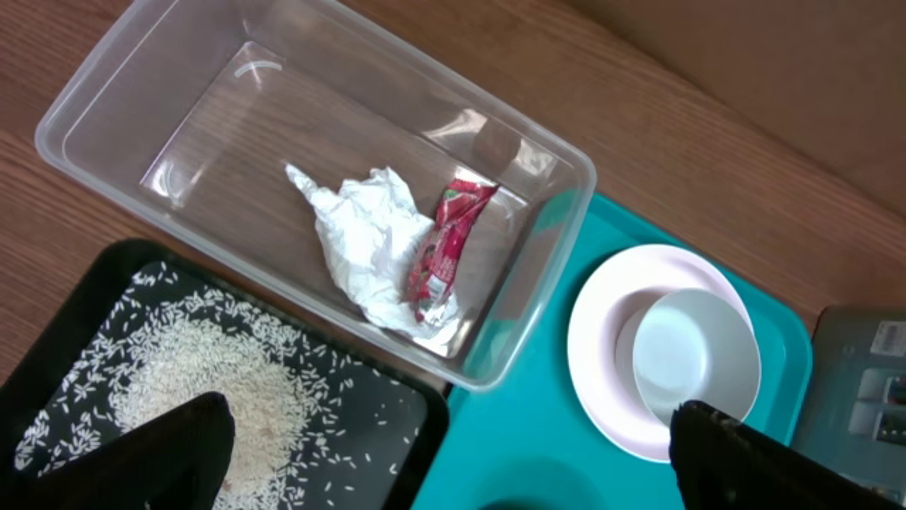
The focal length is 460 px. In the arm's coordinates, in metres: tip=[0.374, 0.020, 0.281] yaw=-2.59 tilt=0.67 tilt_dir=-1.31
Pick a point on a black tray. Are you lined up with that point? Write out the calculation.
Black tray: pixel (30, 394)
Going straight down, the gripper lands at: (372, 362)
Error right in the image ≈ -0.234 m
Error up in the image ≈ -0.023 m
Image right, in the arm's axes = (cos(yaw), sin(yaw)) = (cos(-2.59), sin(-2.59)) = (-0.852, -0.524)
Image up, in the arm's axes = (-sin(yaw), cos(yaw)) = (0.524, -0.852)
Move = error right * image right + error up * image up = -0.234 * (-0.852, -0.524) + (-0.023) * (0.524, -0.852) = (0.187, 0.142) m
New position = tip + move = (0.374, 0.020) + (0.187, 0.142) = (0.561, 0.162) m
Distance to move = sqrt(0.187^2 + 0.142^2) = 0.235 m
Lined up (within 0.02 m)? 0.235 >= 0.02, so no
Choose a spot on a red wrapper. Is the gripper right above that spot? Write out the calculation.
Red wrapper: pixel (467, 196)
Going straight down, the gripper lands at: (372, 362)
Error right in the image ≈ 0.073 m
Error up in the image ≈ 0.140 m
Image right, in the arm's axes = (cos(yaw), sin(yaw)) = (cos(-2.59), sin(-2.59)) = (-0.852, -0.524)
Image up, in the arm's axes = (-sin(yaw), cos(yaw)) = (0.524, -0.852)
Move = error right * image right + error up * image up = 0.073 * (-0.852, -0.524) + 0.140 * (0.524, -0.852) = (0.011, -0.158) m
New position = tip + move = (0.374, 0.020) + (0.011, -0.158) = (0.385, -0.138) m
Distance to move = sqrt(0.011^2 + (-0.158)^2) = 0.158 m
Lined up (within 0.02 m)? 0.158 >= 0.02, so no
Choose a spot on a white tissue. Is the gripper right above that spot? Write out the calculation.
White tissue: pixel (373, 227)
Going straight down, the gripper lands at: (372, 362)
Error right in the image ≈ -0.006 m
Error up in the image ≈ 0.100 m
Image right, in the arm's axes = (cos(yaw), sin(yaw)) = (cos(-2.59), sin(-2.59)) = (-0.852, -0.524)
Image up, in the arm's axes = (-sin(yaw), cos(yaw)) = (0.524, -0.852)
Move = error right * image right + error up * image up = -0.006 * (-0.852, -0.524) + 0.100 * (0.524, -0.852) = (0.058, -0.082) m
New position = tip + move = (0.374, 0.020) + (0.058, -0.082) = (0.432, -0.062) m
Distance to move = sqrt(0.058^2 + (-0.082)^2) = 0.100 m
Lined up (within 0.02 m)? 0.100 >= 0.02, so no
